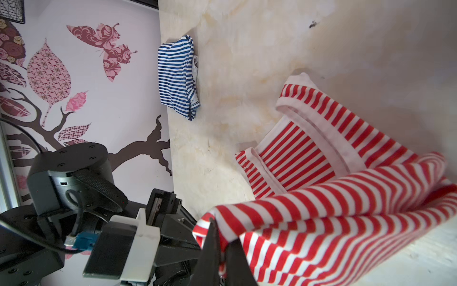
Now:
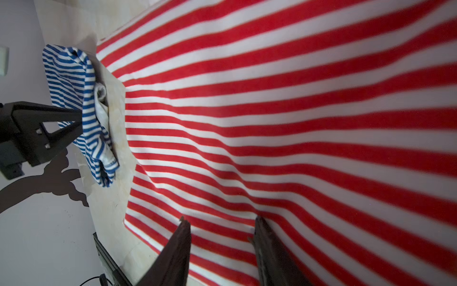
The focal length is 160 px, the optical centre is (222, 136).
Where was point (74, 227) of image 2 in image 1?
[159, 185]
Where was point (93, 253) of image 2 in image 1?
hidden
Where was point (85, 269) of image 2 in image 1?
hidden
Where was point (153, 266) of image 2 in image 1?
on the gripper
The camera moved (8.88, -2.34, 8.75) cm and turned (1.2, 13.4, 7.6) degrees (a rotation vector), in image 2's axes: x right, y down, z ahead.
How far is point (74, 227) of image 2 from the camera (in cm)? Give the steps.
Same point in image 1: (159, 185)
Lens distortion: small, but non-square pixels can throw off triangulation
Estimated depth ~ 52.6 cm
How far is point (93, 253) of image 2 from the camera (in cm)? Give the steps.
Same point in image 1: hidden, so can't triangulate
Estimated depth ~ 56.3 cm
